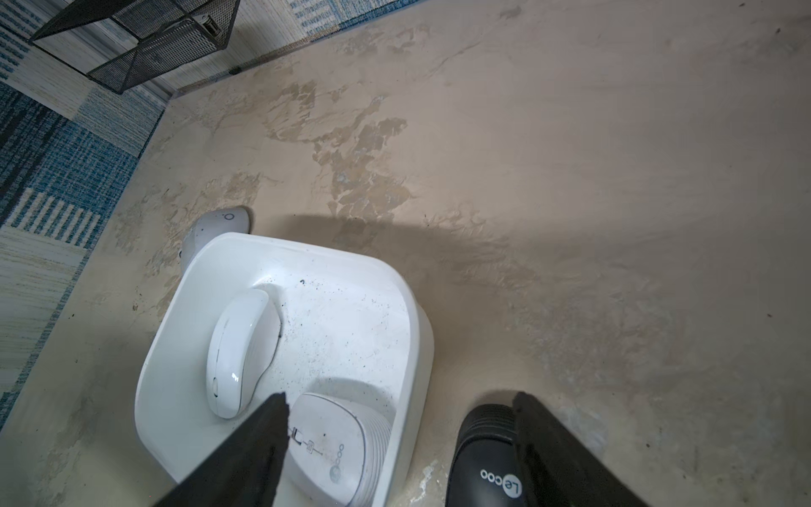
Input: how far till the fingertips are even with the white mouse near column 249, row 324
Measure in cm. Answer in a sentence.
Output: Along where the gripper points, the separation between its tips and the white mouse near column 249, row 324 is 14 centimeters.
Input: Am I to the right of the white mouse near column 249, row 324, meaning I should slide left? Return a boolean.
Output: true
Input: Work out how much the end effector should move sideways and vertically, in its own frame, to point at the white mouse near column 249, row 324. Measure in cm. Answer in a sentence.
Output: To center the white mouse near column 249, row 324 on the tool axis, the gripper moves 14 centimeters left and 9 centimeters down.
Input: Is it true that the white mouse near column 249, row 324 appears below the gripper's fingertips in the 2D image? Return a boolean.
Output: False.
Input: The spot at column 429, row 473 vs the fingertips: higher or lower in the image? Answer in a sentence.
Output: In the image, the spot at column 429, row 473 appears lower than the fingertips.
